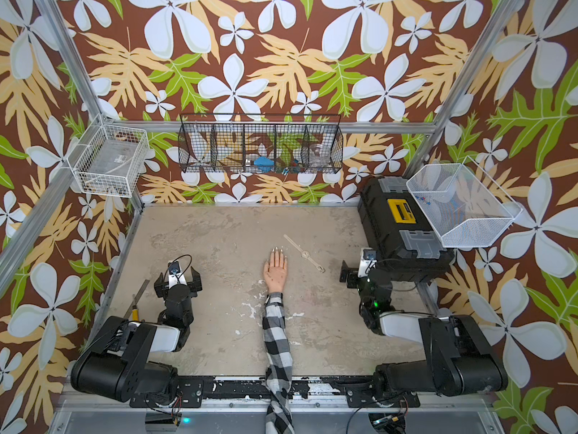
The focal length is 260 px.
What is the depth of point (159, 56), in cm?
79.4
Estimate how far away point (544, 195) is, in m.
0.597
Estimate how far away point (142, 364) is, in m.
0.473
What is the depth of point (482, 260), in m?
0.771
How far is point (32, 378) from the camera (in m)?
0.654
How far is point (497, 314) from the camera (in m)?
0.723
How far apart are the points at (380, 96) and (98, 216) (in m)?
1.062
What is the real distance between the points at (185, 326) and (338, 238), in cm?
71.8
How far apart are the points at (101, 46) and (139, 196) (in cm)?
59.1
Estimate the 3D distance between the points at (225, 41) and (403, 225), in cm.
84.4
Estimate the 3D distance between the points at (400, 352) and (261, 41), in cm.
102.7
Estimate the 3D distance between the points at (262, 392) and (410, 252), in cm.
62.9
